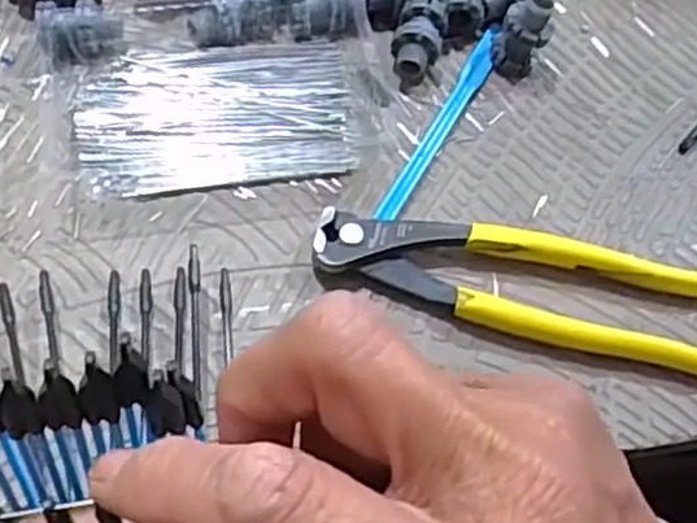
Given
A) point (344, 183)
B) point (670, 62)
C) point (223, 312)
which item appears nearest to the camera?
point (223, 312)

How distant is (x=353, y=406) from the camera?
0.451 ft

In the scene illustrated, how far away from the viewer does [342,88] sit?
1.279 ft

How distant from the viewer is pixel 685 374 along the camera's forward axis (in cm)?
32.4

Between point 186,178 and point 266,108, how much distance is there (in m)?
0.053

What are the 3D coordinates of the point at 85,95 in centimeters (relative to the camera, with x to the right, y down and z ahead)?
(-12.1, -7.7, 37.6)

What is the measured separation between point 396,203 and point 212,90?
4.10 inches

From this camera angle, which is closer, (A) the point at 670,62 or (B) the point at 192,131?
(B) the point at 192,131

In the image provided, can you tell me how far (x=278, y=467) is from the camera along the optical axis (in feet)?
0.437

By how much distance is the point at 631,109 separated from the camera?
1.285 feet

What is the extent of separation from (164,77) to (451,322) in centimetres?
17.6

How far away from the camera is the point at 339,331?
0.448ft

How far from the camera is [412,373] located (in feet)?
0.452

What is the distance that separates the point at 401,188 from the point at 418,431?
230 mm

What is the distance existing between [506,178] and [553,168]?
0.023 m

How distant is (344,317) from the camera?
0.138m

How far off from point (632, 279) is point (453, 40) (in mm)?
152

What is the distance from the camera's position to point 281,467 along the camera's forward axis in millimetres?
133

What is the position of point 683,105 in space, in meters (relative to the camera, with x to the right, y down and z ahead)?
(0.161, -0.075, 0.394)

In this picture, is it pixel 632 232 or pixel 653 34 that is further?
pixel 653 34

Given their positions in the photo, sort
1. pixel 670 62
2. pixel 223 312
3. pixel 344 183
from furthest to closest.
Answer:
pixel 670 62, pixel 344 183, pixel 223 312

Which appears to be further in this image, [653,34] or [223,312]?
[653,34]

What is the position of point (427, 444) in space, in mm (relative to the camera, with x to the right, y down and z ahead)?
(13, 31, 137)
